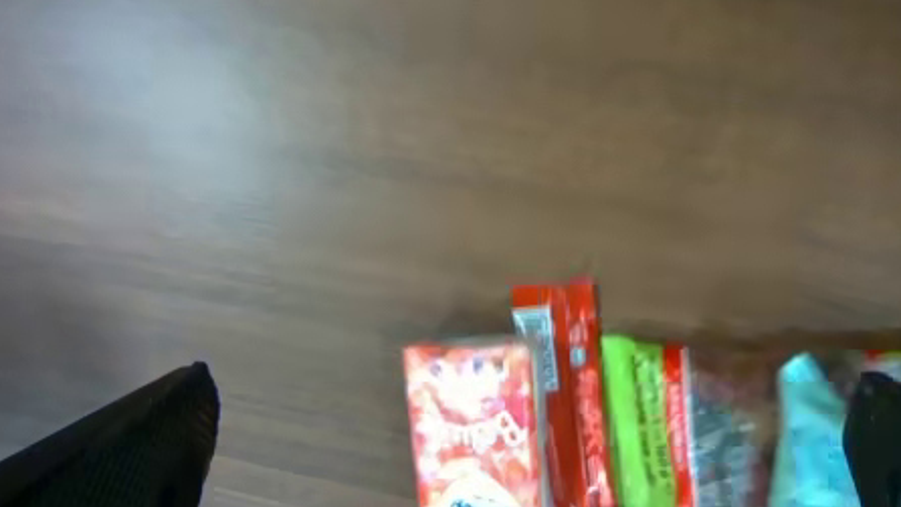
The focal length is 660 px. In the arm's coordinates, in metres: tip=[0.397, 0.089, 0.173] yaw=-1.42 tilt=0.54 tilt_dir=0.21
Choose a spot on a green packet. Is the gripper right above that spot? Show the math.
Green packet: pixel (687, 398)
Going straight down, the gripper lands at: (548, 292)
Error right in the image ≈ 0.054 m
Error up in the image ≈ -0.039 m
Image right, in the arm's axes = (cos(yaw), sin(yaw)) = (cos(-1.42), sin(-1.42)) = (0.150, -0.989)
Image up, in the arm's axes = (-sin(yaw), cos(yaw)) = (0.989, 0.150)
Move = error right × image right + error up × image up = 0.054 × (0.150, -0.989) + (-0.039) × (0.989, 0.150) = (-0.030, -0.059) m
Target = tip + move = (0.397, 0.089) + (-0.030, -0.059) = (0.367, 0.030) m
Distance to move = √((-0.030)² + (-0.059)²) = 0.066 m
Lined up (within 0.02 m)? 0.066 ≥ 0.02, so no
